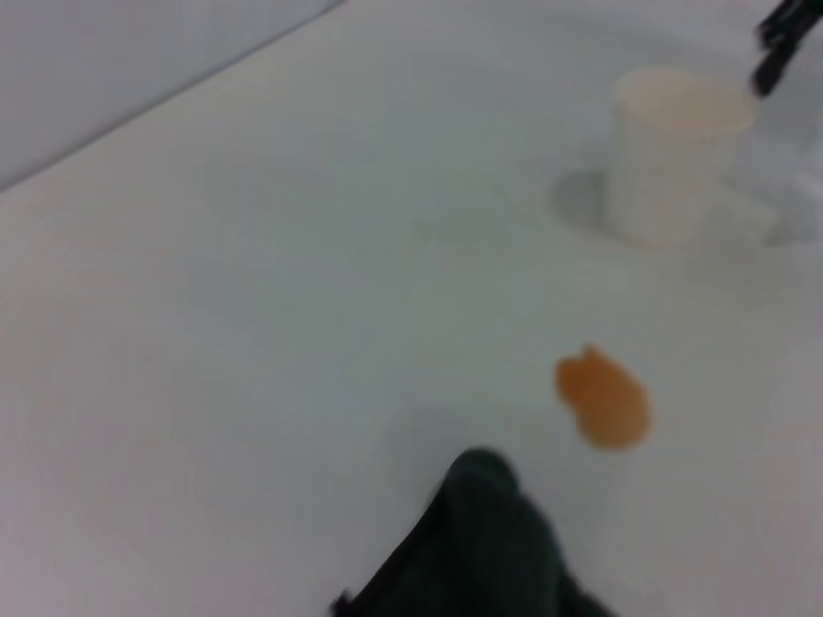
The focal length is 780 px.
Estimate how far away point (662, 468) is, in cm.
33.8
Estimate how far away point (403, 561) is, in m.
0.295
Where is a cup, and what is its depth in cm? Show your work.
Position in the image: (682, 121)
Endpoints: (648, 244), (693, 74)
Apparent size = √((693 - 648)² + (244 - 74)²) = 176 px
Real size ≈ 9.6 cm
Depth = focal length · real size / apparent size = 780 · 9.6 / 176 = 42.5 cm
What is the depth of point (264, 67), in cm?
57.1
